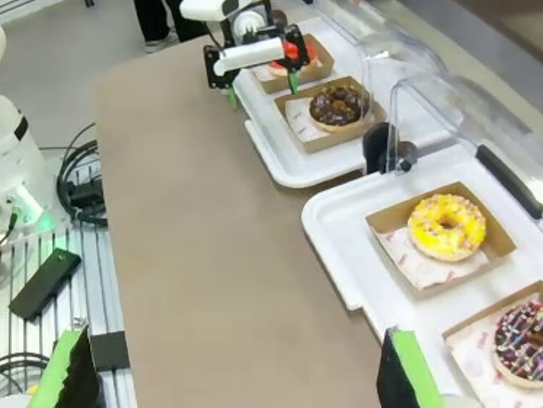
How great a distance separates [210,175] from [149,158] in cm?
12.5

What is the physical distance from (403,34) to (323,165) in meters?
0.221

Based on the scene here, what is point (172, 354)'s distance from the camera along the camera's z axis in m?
0.583

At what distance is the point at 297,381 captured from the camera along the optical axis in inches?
21.31

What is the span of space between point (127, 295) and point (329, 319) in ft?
0.849

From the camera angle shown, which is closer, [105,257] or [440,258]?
[440,258]

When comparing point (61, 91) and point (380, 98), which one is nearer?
point (380, 98)

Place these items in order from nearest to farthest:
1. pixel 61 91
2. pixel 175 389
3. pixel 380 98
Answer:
pixel 175 389 < pixel 380 98 < pixel 61 91

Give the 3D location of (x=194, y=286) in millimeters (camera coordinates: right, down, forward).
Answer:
(-95, 104, 651)

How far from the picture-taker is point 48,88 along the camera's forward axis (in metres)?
2.887

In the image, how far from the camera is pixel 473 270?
1.879 ft

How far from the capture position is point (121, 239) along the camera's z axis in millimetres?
725

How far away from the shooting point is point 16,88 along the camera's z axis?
2.990 m

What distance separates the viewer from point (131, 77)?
3.444 feet

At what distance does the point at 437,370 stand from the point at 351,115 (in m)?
0.425

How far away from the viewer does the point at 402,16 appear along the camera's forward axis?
2919 millimetres

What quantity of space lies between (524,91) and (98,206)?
211.9 cm

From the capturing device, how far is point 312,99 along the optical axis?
0.838 m

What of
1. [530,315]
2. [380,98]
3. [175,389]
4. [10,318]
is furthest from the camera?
[10,318]

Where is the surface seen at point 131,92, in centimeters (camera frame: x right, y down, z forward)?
(-27.5, -22.2, 100.6)

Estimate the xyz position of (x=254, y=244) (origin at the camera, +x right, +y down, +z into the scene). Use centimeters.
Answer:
(-2.2, 5.2, 68.6)

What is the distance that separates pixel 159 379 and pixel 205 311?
102 millimetres

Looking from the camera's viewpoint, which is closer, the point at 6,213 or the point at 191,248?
the point at 191,248
